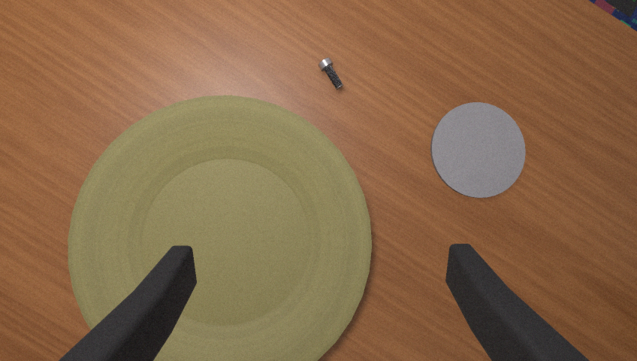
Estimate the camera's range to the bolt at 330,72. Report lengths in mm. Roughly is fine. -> 347 millimeters
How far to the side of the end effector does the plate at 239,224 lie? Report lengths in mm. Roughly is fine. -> left 68 millimeters
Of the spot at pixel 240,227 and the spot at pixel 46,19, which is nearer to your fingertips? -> the spot at pixel 240,227
